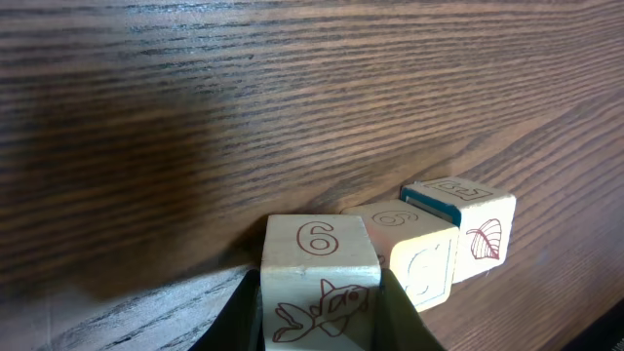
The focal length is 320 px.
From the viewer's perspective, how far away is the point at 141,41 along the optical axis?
78 mm

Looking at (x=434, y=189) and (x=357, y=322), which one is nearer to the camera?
(x=357, y=322)

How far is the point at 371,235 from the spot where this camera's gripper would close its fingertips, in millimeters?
26

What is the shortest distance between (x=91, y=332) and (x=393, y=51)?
130 mm

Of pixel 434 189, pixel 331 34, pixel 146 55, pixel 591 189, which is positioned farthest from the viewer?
pixel 591 189

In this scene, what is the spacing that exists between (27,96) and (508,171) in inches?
7.40

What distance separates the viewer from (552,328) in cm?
23.8

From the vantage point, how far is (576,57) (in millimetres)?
162

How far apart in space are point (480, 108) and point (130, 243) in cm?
14.4

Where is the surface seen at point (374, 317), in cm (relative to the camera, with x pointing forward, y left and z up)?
(8.5, -1.7, -3.8)

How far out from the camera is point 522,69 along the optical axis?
14.5 cm

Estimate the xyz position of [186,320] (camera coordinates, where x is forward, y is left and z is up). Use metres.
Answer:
(0.102, 0.041, -0.047)

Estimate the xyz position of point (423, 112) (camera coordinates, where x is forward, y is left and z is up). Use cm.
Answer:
(12.5, -4.4, 2.5)

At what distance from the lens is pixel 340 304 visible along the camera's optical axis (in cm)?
8.3

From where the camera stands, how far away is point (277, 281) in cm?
7.9

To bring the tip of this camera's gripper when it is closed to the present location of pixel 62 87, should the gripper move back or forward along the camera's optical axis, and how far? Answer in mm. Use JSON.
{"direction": "back", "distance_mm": 22}

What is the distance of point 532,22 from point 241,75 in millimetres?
135

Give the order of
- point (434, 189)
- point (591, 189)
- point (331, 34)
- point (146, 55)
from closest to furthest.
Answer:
1. point (146, 55)
2. point (331, 34)
3. point (434, 189)
4. point (591, 189)

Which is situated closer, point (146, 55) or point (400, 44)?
point (146, 55)

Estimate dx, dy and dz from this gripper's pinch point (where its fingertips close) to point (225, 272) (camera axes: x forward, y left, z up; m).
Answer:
(0.009, 0.028, 0.002)

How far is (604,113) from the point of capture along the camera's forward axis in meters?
0.190

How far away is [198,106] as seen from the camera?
8.8 centimetres

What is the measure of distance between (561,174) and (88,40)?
230 mm

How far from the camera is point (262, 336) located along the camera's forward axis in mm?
84

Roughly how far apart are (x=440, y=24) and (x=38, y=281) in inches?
5.90

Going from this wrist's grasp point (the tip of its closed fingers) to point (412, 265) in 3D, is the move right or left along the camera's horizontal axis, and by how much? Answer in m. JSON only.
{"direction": "right", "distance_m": 0.032}

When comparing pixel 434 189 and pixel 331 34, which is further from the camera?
pixel 434 189
